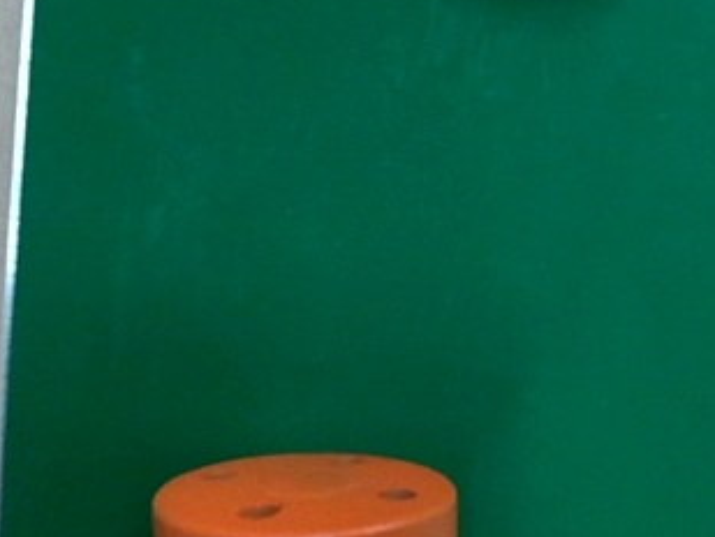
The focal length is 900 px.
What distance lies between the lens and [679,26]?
18.3 cm

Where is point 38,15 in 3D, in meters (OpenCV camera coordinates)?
(-0.052, -0.041, 0.151)

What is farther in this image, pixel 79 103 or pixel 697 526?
pixel 697 526

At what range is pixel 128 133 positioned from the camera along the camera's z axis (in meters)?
0.154

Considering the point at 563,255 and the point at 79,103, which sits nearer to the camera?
the point at 79,103

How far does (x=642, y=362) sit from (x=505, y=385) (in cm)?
3.0

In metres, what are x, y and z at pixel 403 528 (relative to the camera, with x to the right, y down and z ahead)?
(0.006, 0.034, 0.114)

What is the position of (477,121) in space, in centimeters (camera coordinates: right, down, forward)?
(2.3, -2.8, 17.1)

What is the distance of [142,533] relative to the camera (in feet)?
0.495

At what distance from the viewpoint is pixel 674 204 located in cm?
18.1

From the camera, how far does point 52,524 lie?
0.482 ft

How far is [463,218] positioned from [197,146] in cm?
5.0

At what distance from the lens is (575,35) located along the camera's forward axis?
177 millimetres

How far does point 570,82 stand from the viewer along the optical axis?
177 millimetres

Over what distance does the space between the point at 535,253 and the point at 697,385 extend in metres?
0.045

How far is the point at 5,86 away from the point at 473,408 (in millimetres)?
135

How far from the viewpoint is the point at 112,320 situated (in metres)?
0.151

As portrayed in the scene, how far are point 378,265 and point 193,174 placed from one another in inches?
1.44

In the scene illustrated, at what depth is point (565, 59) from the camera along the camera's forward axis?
0.176 m

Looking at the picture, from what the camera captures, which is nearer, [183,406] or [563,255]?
[183,406]

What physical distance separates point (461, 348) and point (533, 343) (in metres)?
0.015
